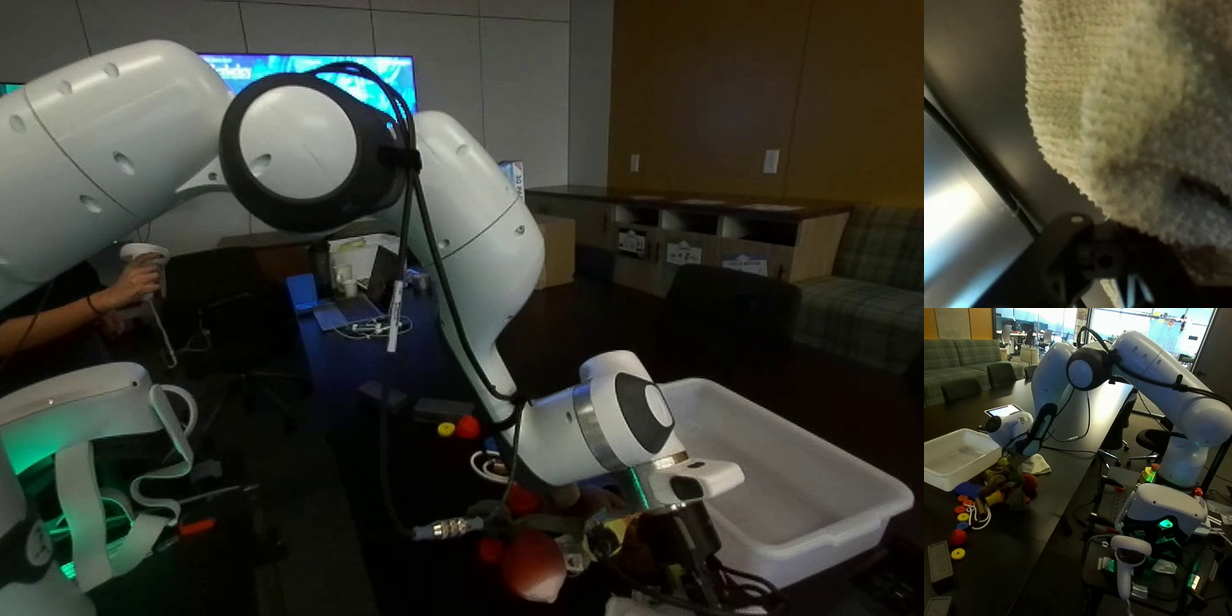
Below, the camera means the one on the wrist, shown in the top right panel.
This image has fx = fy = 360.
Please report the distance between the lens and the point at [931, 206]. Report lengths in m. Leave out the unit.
0.551
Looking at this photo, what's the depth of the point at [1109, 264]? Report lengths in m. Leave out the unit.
0.121
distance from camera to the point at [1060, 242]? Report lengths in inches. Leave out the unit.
4.5
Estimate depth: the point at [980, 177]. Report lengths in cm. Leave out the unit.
35.9
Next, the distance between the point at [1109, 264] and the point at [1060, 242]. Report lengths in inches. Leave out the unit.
0.8
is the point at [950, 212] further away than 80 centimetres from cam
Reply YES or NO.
NO
